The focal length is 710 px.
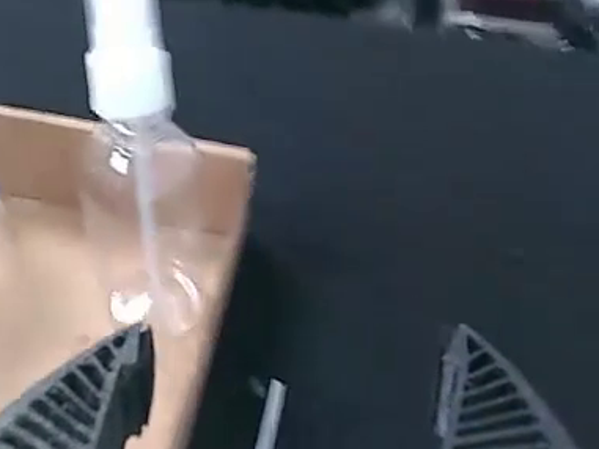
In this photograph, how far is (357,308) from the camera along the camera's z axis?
298 millimetres

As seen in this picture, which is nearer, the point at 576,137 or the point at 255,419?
the point at 255,419

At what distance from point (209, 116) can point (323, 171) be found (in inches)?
2.60

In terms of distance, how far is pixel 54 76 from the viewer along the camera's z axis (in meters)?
0.368

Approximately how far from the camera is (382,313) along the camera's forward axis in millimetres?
298

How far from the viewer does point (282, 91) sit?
1.230 ft

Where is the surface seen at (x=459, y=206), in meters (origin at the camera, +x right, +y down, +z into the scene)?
(0.072, -0.008, 0.336)

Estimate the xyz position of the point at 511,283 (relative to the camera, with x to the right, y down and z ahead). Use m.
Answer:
(0.088, 0.025, 0.313)

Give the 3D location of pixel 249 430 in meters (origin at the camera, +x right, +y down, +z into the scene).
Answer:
(-0.018, 0.076, 0.261)

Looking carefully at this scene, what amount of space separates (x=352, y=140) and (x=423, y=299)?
93mm

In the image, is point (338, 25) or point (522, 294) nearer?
point (522, 294)

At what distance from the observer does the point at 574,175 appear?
1.165ft

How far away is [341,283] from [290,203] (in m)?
0.047

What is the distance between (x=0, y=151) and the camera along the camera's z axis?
0.980ft

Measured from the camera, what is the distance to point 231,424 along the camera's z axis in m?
0.262

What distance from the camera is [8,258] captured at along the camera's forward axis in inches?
11.60

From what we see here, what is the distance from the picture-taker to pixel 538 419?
10.1 cm

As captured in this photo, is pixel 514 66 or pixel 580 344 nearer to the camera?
pixel 580 344

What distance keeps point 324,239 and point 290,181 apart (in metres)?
0.036

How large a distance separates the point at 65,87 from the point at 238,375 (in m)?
0.187

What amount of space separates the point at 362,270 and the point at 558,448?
0.213 m
